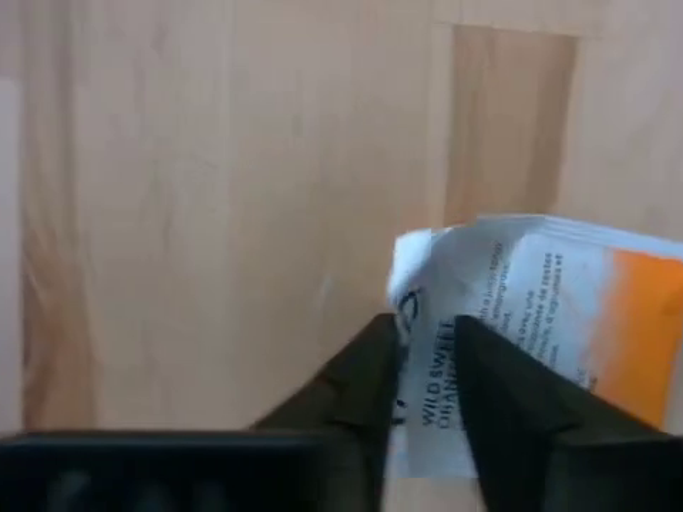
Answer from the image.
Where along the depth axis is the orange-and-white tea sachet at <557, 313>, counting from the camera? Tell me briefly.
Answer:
Looking through the camera, the orange-and-white tea sachet at <557, 313> is about 88 mm away.
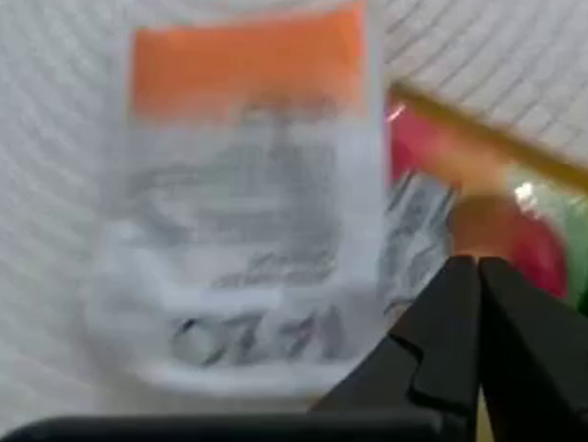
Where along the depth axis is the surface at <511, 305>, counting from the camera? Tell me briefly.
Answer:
Looking through the camera, the surface at <511, 305> is about 80 mm away.
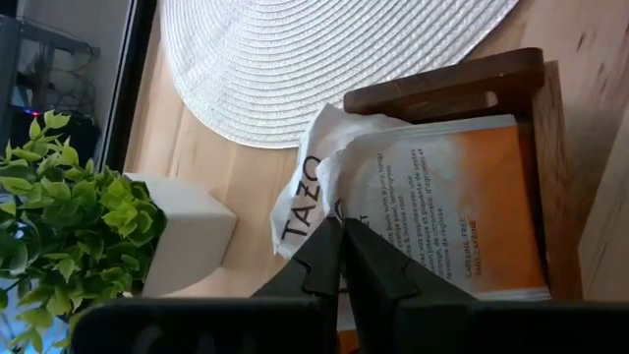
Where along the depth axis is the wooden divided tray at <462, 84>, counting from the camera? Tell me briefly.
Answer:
Looking through the camera, the wooden divided tray at <462, 84> is about 108 mm away.
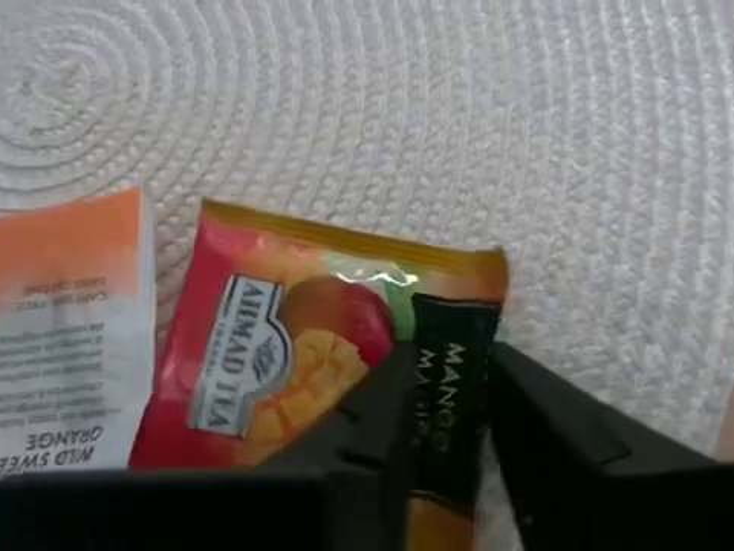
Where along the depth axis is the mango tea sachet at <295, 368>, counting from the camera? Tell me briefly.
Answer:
Looking through the camera, the mango tea sachet at <295, 368> is about 96 mm away.
